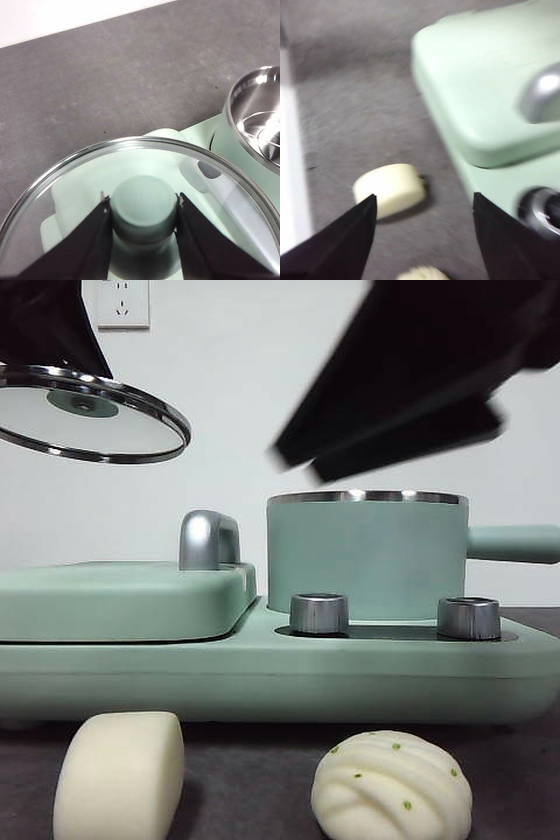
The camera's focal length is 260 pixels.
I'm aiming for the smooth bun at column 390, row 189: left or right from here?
left

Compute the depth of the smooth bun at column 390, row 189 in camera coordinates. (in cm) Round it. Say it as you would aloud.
twenty-three centimetres

